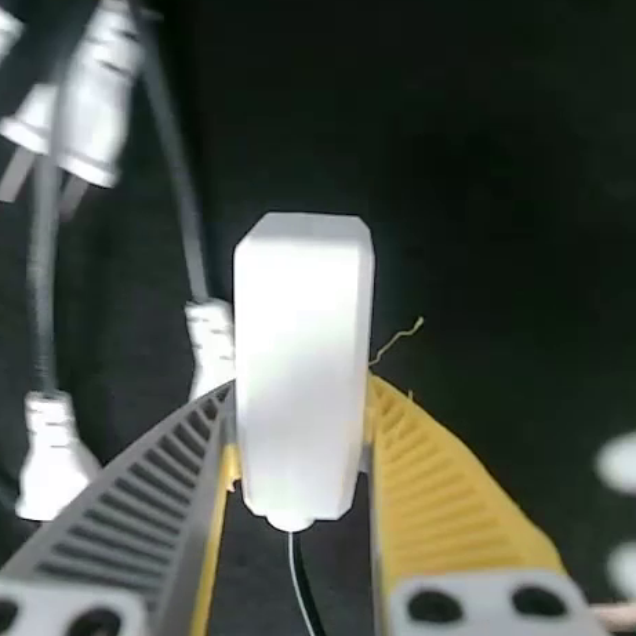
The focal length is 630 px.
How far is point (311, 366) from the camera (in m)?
0.11
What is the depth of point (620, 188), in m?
0.15
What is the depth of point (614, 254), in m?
0.16
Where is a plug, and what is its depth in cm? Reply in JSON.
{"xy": [60, 468], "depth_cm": 17.1}
